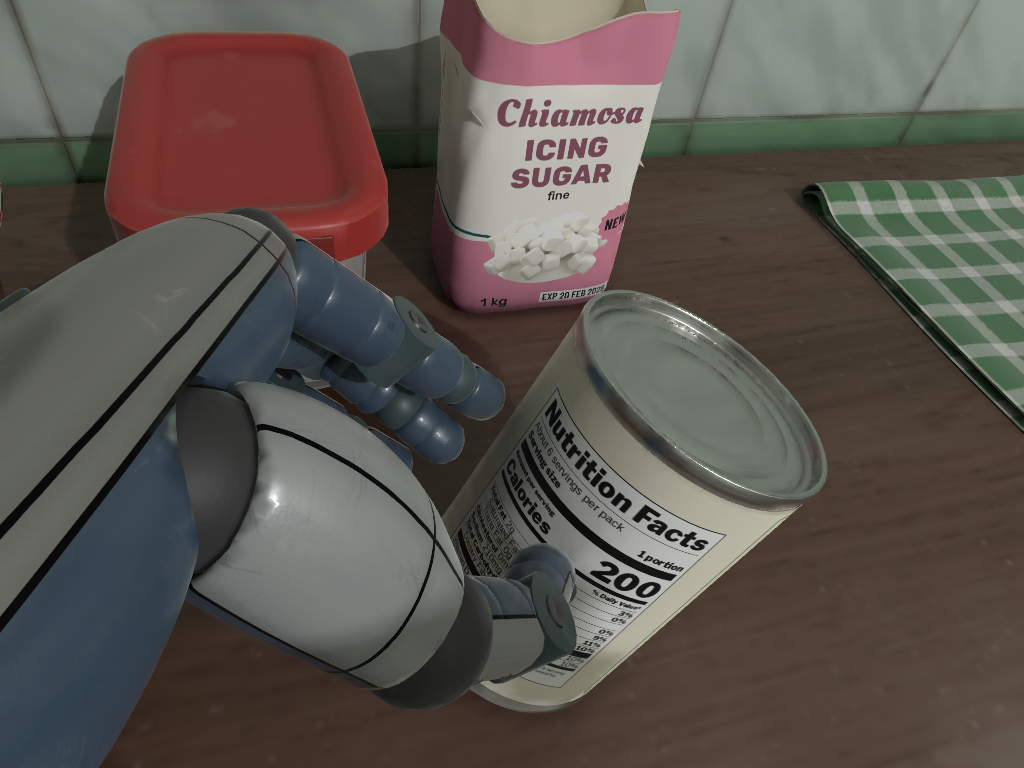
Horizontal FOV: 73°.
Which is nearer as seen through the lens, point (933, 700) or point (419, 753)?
point (419, 753)

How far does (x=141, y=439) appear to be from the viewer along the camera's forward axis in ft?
0.227

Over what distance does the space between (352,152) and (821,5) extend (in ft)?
1.190

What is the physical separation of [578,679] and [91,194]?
0.378 metres

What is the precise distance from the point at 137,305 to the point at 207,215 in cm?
3.6

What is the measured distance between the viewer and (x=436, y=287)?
1.234 feet

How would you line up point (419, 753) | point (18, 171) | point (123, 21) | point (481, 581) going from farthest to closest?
point (18, 171)
point (123, 21)
point (419, 753)
point (481, 581)

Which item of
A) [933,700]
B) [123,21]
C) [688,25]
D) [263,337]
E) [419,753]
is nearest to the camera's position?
[263,337]

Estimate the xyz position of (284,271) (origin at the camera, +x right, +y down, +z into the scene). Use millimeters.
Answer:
(-37, -18, 112)

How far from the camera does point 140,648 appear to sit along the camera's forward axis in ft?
0.206

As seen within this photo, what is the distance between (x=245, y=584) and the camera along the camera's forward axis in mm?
80

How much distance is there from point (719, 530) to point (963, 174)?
529 mm

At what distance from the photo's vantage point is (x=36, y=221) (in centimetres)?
37.5

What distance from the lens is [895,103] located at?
53.8 centimetres

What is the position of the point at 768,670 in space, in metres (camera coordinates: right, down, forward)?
(0.092, 0.103, 0.250)

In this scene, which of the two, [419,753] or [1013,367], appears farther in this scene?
[1013,367]

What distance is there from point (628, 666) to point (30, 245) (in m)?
0.358

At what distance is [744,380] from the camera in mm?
204

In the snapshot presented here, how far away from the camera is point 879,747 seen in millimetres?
236

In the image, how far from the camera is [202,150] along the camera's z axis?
0.270m

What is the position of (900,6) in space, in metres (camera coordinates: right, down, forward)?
(0.267, -0.259, 0.477)

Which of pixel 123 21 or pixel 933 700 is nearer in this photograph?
pixel 933 700

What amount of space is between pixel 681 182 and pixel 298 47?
26.7cm
